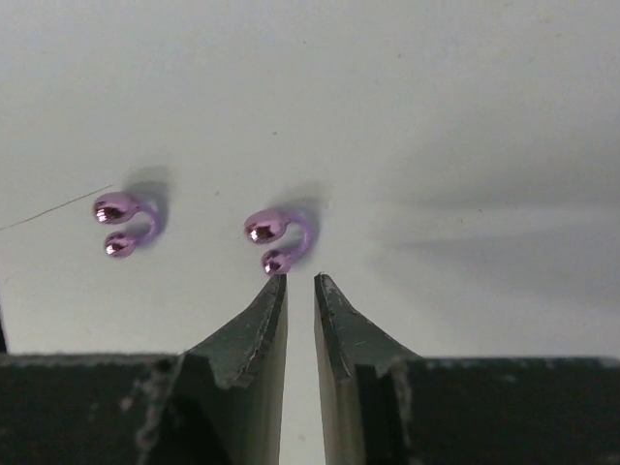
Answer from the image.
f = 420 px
**Question:** Tell me the distance between the point at (77,122) and the point at (142,183). [meters]
**Answer:** Roughly 0.039 m in a straight line.

**Question:** Tell me the distance between the point at (442,282) and the point at (498,92). [meters]
**Answer:** Roughly 0.078 m in a straight line.

**Question:** Tell me the distance between the point at (86,60) and the point at (133,226). [meters]
**Answer:** Roughly 0.073 m in a straight line.

**Question:** Quick one: depth of the point at (77,122), in meters?
**Answer:** Roughly 0.181 m from the viewpoint.

**Question:** Give me the depth of the point at (498,92). [meters]
**Answer:** Maybe 0.157 m.

**Question:** Guess how far the point at (198,179) is from the lens. [meters]
**Answer:** Roughly 0.181 m.

